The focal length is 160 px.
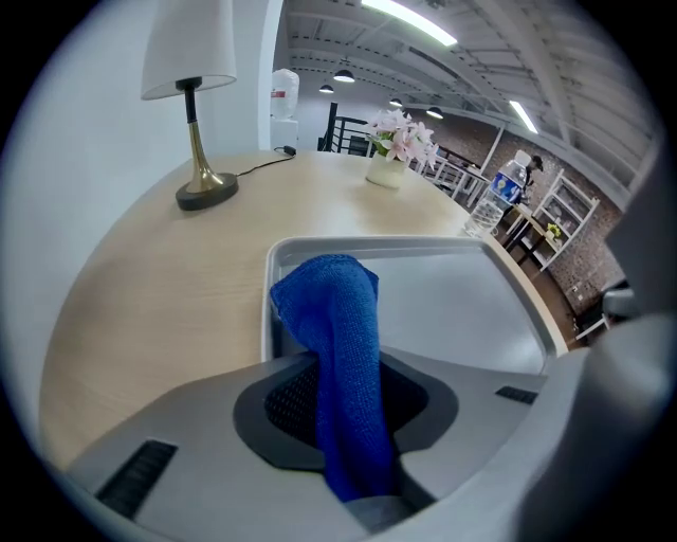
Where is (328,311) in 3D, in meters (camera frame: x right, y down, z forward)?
(-0.007, 0.028, 0.099)

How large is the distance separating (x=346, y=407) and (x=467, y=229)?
0.447 metres

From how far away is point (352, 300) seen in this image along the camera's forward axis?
95mm

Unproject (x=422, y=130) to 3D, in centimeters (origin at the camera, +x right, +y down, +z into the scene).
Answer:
(20.3, -33.7, 29.2)

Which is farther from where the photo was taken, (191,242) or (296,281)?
(191,242)

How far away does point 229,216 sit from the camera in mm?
224

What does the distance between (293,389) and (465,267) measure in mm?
274

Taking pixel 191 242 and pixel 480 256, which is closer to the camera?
pixel 191 242

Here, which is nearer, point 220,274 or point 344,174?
point 220,274

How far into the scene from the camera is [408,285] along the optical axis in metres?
0.171

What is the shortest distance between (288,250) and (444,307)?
183 mm

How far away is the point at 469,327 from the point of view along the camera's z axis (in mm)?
146

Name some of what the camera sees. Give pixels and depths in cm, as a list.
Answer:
- grey metal tray [455,307]: 16.1 cm

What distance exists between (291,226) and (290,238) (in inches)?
3.09

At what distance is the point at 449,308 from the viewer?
159mm

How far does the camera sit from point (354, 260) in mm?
115

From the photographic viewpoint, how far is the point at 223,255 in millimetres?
173

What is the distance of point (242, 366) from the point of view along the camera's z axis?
4.13 inches
